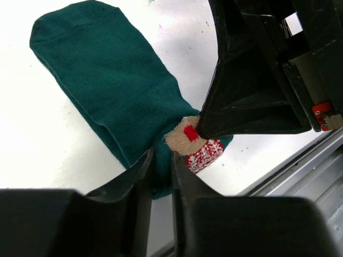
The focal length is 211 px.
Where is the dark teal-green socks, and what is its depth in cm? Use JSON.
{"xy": [107, 91], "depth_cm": 16.8}
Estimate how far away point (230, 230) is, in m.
0.031
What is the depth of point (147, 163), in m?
0.115
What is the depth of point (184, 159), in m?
0.152
